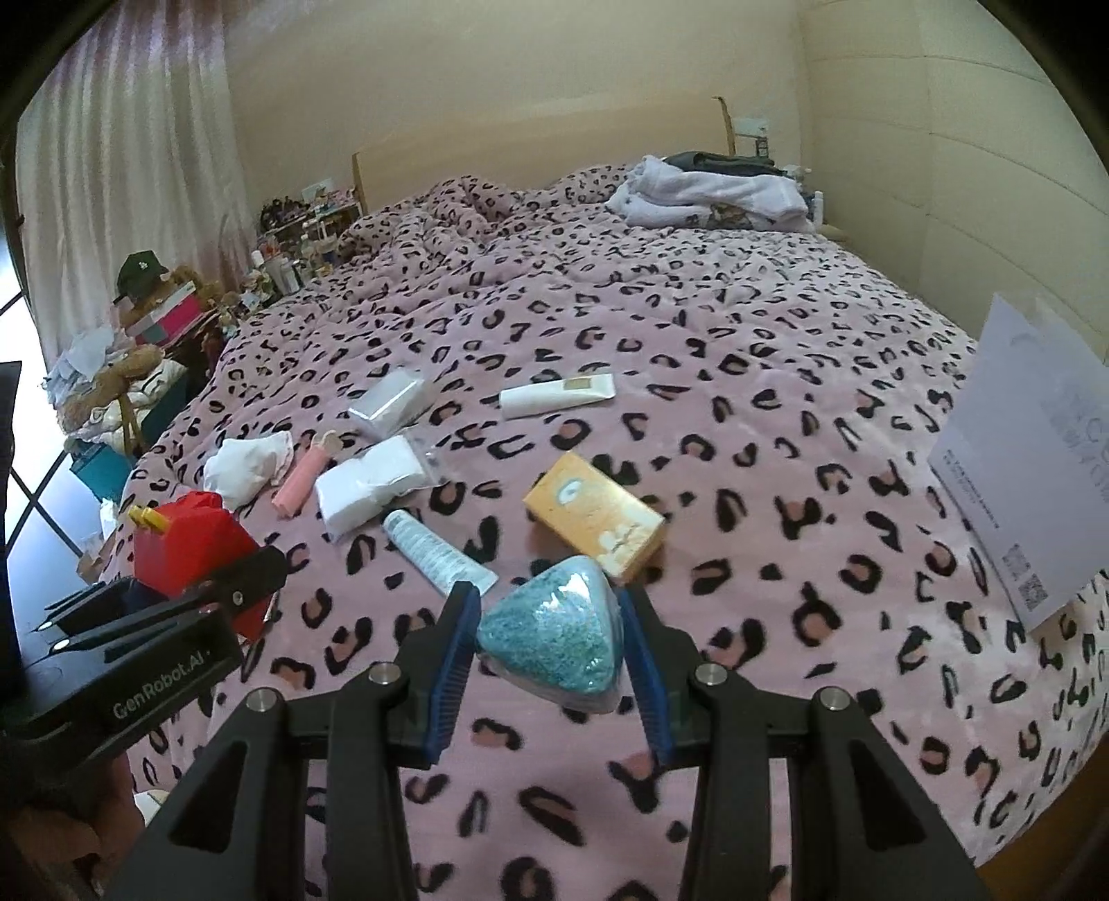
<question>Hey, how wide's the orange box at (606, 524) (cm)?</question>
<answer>4.8 cm</answer>
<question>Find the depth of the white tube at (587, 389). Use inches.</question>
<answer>15.0 in</answer>
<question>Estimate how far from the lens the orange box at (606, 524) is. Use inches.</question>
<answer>10.0 in</answer>
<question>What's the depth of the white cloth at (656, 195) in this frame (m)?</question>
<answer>0.868 m</answer>
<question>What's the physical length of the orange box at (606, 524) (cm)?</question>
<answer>8.4 cm</answer>
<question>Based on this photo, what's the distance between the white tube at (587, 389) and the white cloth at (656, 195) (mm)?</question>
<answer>828 mm</answer>
